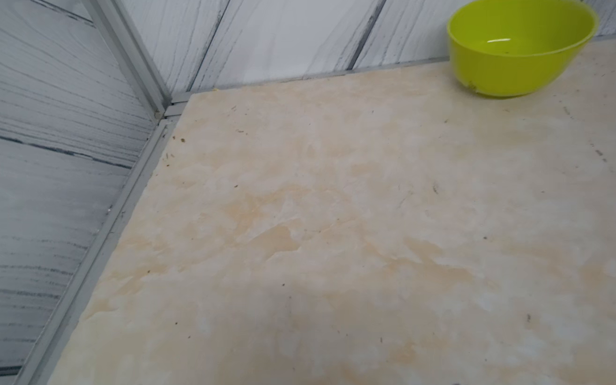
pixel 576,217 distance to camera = 22.2 centimeters
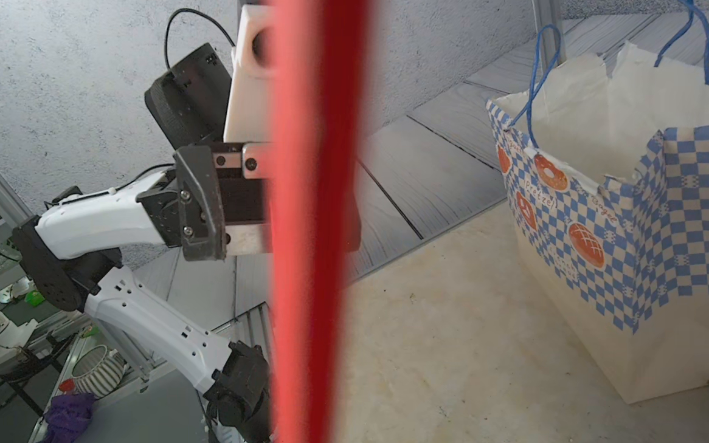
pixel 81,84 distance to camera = 59.0 centimeters
